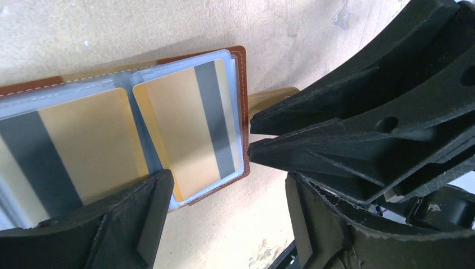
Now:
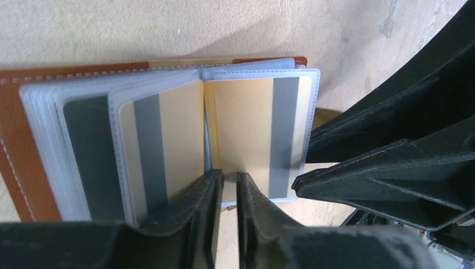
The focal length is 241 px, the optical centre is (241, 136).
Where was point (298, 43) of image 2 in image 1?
[235, 44]
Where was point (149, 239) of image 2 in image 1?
on the gripper
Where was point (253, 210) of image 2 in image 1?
on the gripper
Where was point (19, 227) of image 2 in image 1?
on the gripper
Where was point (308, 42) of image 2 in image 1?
[248, 41]
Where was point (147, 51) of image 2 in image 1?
[51, 66]
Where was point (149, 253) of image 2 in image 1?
on the gripper
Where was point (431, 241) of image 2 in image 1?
hidden
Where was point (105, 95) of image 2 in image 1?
out of view
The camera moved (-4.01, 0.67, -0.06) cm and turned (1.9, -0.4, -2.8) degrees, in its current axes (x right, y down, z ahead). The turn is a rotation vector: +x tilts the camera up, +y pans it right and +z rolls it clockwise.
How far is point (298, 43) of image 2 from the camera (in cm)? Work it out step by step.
Match in image 1: (235, 44)
Lens distortion: small
Corrected for the turn = (235, 44) rotated by (-1.9, 0.4, 2.8) degrees = (241, 53)
Parallax in x = 241 - 298 = -57 px
Pixels from centre = 241 - 241 = 0 px
Depth = (focal length × move right - pixels from centre × move ahead) / parallax = (241 × (-4.01) - 0 × (-0.06)) / (-57) = (-966.41 - 0) / (-57) = -966.41 / (-57) = 17.0 cm
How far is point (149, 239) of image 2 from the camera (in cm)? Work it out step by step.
Match in image 1: it moves with the camera, so can't triangulate
Depth by eye ≈ 4.0 cm
